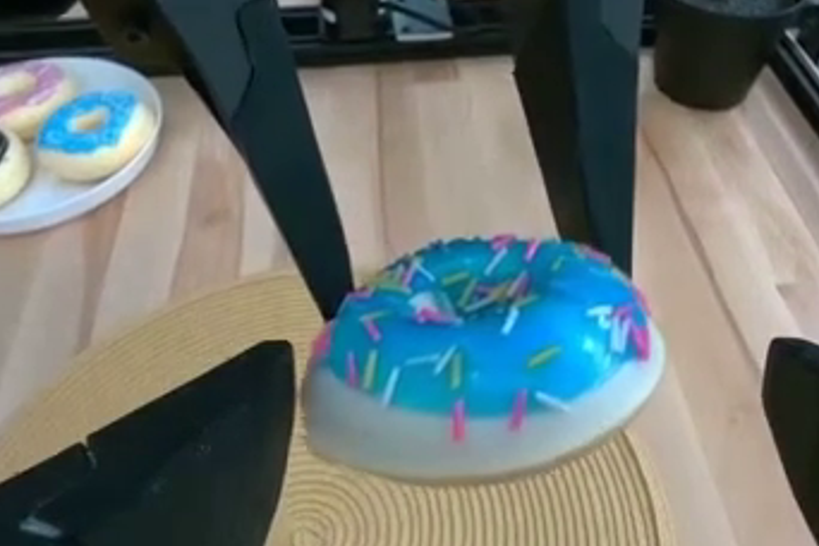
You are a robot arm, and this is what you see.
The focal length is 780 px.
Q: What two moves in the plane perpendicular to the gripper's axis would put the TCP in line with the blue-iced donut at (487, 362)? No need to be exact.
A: Shift it 9 millimetres left and 13 millimetres up.
